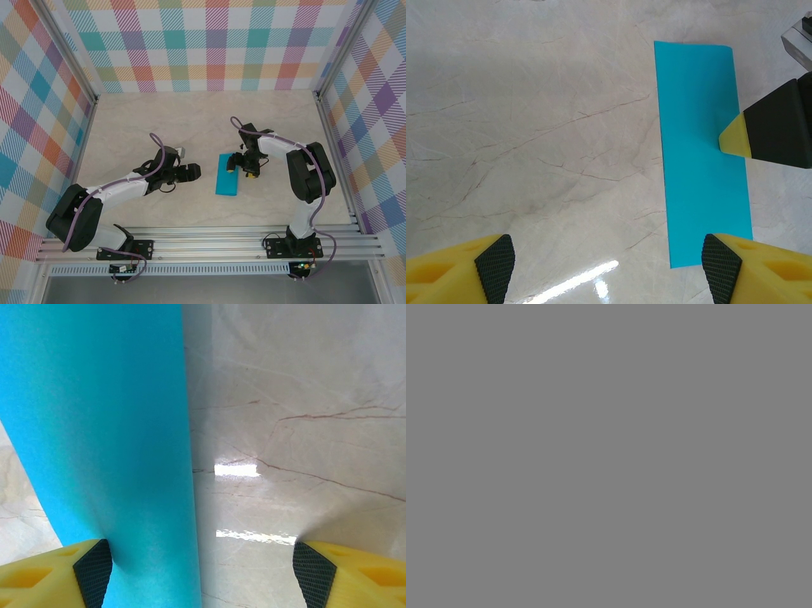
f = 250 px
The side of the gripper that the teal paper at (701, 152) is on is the right.
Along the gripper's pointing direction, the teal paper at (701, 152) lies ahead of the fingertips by 13 centimeters.
